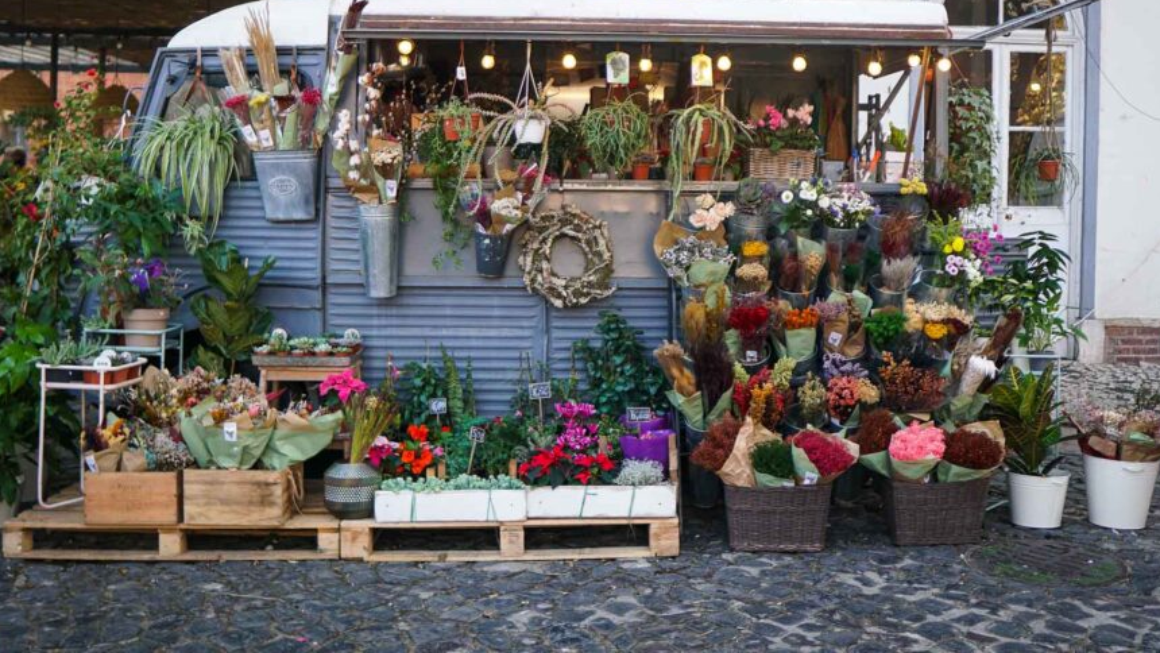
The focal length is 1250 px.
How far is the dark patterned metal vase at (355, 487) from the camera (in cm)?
618.8
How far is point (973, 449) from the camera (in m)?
6.21
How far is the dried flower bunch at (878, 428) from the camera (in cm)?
633.2
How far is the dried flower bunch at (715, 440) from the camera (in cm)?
620.7
